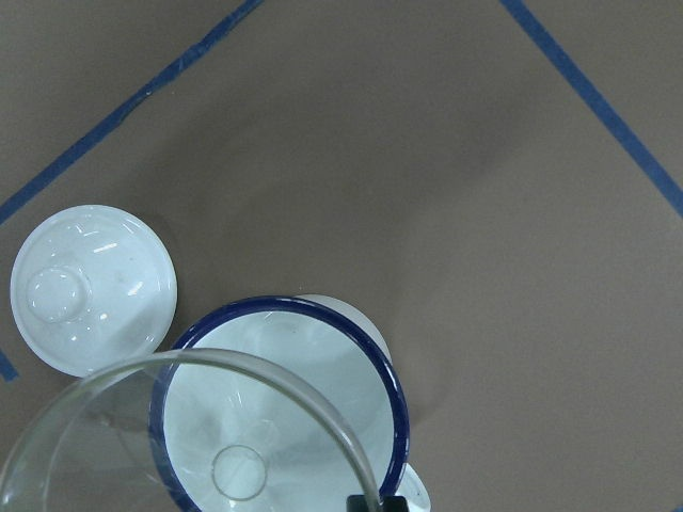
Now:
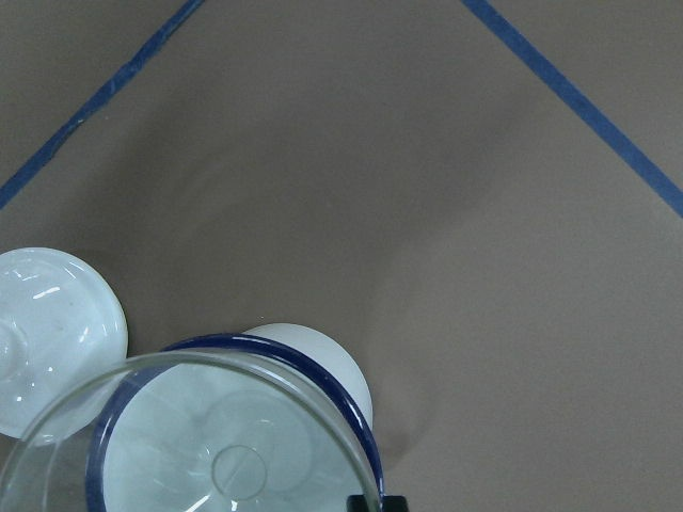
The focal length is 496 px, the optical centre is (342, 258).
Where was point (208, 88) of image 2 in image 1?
[269, 73]
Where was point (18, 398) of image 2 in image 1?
[73, 338]
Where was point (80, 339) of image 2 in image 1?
[135, 292]
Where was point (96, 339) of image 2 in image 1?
[149, 293]
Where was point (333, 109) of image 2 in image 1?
[382, 102]
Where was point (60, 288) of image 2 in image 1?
[118, 244]
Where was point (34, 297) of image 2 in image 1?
[94, 251]
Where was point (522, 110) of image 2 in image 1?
[556, 119]
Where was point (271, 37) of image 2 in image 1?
[331, 31]
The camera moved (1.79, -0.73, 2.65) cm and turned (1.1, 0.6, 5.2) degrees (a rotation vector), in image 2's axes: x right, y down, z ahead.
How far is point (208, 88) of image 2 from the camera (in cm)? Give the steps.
Match in image 1: (269, 73)
Lens distortion: small
With the camera's turn undone = (269, 73) rotated by (-1.1, -0.6, -5.2) degrees = (248, 91)
Shift in x = 248 - 208 = 40 px
Pixels from centre = 248 - 342 = -94 px
Depth = (focal length * move right - pixels from centre * move ahead) / shift = (496 * 1.79 - (-94) * 2.65) / 40 = (887.84 - (-249.1)) / 40 = 1136.94 / 40 = 28.4 cm
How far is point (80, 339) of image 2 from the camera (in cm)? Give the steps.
Match in image 1: (135, 292)
Lens distortion: small
With the camera's turn undone = (135, 292) rotated by (-1.1, -0.6, -5.2) degrees = (133, 321)
Shift in x = 133 - 80 = 53 px
Pixels from centre = 133 - 342 = -209 px
Depth = (focal length * move right - pixels from centre * move ahead) / shift = (496 * 1.79 - (-209) * 2.65) / 53 = (887.84 - (-553.85)) / 53 = 1441.69 / 53 = 27.2 cm
